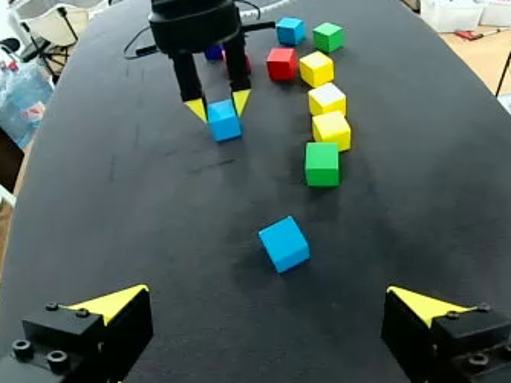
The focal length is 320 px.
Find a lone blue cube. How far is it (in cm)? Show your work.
Position in the image: (282, 244)
Endpoints: (274, 222), (295, 265)
Span in the image = √((295 − 274)² + (265 − 222)²) = 48 px
Actual span ≈ 3.8 cm
Distance = focal length × actual span ÷ span in the image = 320 × 3.8 ÷ 48 = 25.3 cm
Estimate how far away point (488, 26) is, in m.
1.676
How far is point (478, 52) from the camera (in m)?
1.542
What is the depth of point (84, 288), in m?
0.280
